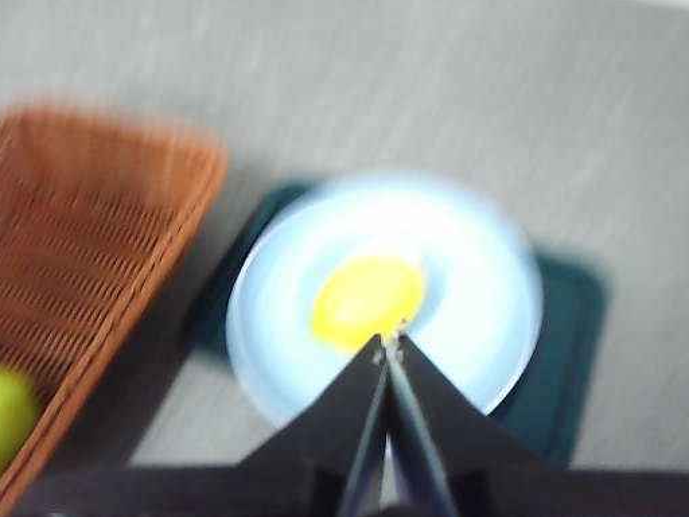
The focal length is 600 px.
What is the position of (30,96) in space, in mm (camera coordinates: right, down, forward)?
(-292, -152, 585)

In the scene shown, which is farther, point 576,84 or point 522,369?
point 576,84

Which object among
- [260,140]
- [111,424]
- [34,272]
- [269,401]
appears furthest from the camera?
[260,140]

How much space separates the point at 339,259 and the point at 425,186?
10.2 cm

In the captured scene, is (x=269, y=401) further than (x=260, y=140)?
No

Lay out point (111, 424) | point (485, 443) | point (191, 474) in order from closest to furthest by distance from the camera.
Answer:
point (191, 474)
point (485, 443)
point (111, 424)

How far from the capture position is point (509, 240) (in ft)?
1.32

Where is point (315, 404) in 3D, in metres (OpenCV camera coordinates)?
(-0.004, 0.023, 0.098)

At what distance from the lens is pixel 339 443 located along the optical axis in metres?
0.09

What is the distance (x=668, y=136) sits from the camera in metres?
0.49

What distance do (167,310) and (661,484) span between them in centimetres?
41.1

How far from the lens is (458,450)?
0.08 meters

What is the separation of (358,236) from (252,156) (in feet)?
0.45

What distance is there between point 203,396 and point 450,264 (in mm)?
185

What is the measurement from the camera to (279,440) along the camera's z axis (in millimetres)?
88

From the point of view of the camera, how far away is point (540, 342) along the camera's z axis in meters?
0.39

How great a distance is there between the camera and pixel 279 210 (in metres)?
0.47

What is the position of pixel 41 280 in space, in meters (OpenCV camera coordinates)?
(-0.212, 0.015, 0.446)

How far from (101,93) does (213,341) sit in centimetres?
29.9

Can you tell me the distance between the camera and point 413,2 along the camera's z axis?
61.9 centimetres

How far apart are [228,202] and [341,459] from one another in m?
0.42

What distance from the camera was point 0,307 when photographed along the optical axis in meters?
0.44

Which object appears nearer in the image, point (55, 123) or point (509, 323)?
point (509, 323)
